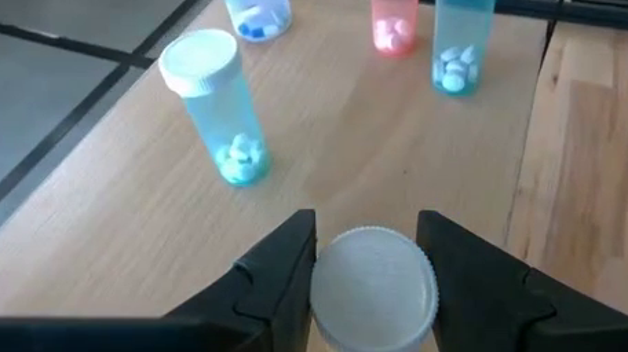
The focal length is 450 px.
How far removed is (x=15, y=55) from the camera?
201.8cm

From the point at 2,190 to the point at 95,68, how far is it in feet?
2.05

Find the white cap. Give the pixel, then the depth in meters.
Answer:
(368, 296), 0.087 meters

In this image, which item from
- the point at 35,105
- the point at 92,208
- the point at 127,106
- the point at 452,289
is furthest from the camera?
the point at 35,105

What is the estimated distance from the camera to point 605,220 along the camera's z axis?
30.9 centimetres

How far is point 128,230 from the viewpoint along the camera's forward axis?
0.18 metres

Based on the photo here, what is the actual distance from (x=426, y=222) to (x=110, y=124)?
7.09 inches

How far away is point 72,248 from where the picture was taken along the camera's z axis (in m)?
0.18

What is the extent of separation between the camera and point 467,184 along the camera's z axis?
171 mm

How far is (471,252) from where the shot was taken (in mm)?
81

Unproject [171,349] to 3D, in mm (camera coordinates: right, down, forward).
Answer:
(-11, 13, 35)

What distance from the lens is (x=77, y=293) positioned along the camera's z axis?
170 mm

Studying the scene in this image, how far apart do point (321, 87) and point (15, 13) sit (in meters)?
2.67

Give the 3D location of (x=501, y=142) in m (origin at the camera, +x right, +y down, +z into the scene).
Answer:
(0.078, -0.014, 0.180)

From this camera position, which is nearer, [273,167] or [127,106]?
[273,167]

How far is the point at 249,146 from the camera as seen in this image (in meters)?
0.18

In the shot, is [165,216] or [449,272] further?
[165,216]

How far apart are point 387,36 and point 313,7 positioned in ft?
0.18
